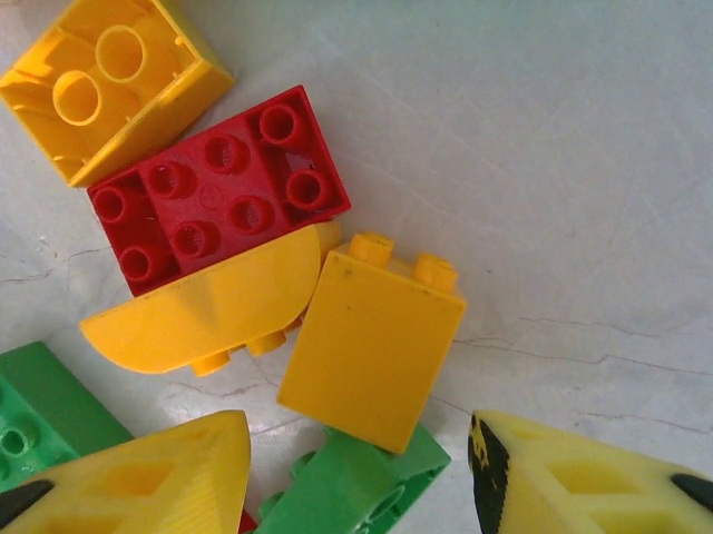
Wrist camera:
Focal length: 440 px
In top-left-origin pixel coordinates, would checking whether the y of the green brick at pixel (x=56, y=423) exceeds the y of the red lego at pixel (x=253, y=178) return true? -> yes
Suppose you tipped the photo onto its side so its top edge faced right. Which of the red lego at pixel (x=253, y=178) or the green brick at pixel (x=56, y=423) would sit nearer the right edge? -> the red lego
If the image is turned a quarter turn clockwise, does the green brick at pixel (x=56, y=423) end up higher or lower than the red lego at pixel (x=253, y=178)? -> higher
Which direction would be a mistaken instruction for sliding from the green brick at pixel (x=56, y=423) over to the red lego at pixel (x=253, y=178) in this image, left or right? -> left
